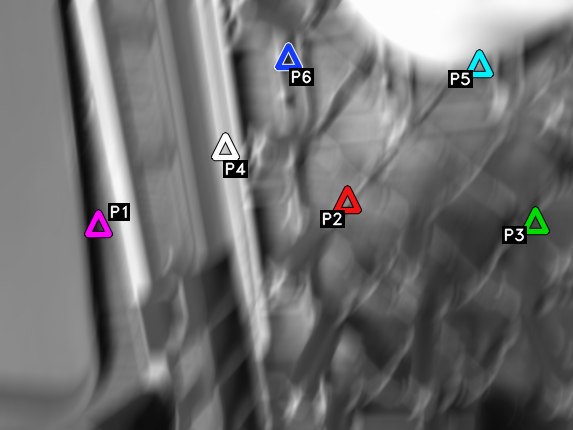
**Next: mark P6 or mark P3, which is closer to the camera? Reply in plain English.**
Of mark P6 and mark P3, the camera is closer to mark P3.

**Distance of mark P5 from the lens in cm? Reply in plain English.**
The picture puts mark P5 at a depth of 19.5 centimeters.

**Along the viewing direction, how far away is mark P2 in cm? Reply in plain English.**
Mark P2 appears at a camera distance of 27.5 centimeters.

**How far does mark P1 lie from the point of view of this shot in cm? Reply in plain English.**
The distance from the camera to mark P1 is 33.4 centimeters.

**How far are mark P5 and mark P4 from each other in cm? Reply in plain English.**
The distance separating mark P5 and mark P4 is roughly 13.0 centimeters.

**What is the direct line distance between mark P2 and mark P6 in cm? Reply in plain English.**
The distance of mark P2 from mark P6 is about 8.0 centimeters.

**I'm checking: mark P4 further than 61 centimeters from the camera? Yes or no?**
No

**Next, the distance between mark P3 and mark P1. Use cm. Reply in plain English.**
The real-world distance between mark P3 and mark P1 is approximately 25.2 centimeters.

